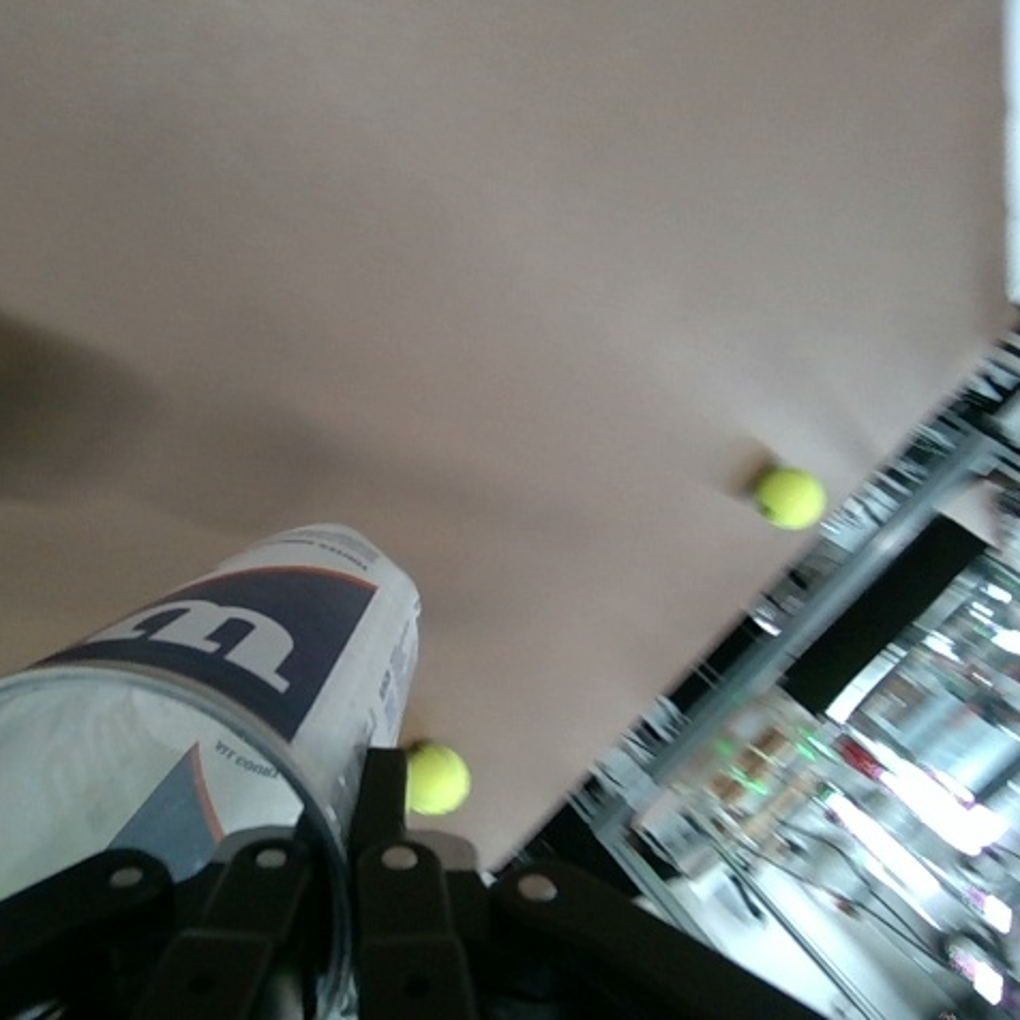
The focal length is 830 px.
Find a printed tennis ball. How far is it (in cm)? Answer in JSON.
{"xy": [438, 774], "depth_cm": 79.3}
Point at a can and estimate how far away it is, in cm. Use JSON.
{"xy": [223, 710], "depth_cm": 12.7}
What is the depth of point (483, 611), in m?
0.717
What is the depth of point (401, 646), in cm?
20.9
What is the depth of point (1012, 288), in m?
1.033
